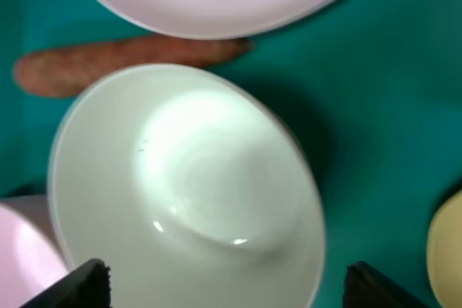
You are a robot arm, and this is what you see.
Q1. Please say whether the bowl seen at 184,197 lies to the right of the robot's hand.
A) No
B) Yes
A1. A)

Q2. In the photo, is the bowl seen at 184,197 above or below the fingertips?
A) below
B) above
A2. B)

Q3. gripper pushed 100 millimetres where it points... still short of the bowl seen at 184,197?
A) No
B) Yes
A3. A)

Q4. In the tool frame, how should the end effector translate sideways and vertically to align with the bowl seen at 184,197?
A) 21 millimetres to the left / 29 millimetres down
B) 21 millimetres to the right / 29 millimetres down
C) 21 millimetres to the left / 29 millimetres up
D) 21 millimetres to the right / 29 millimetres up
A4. A)

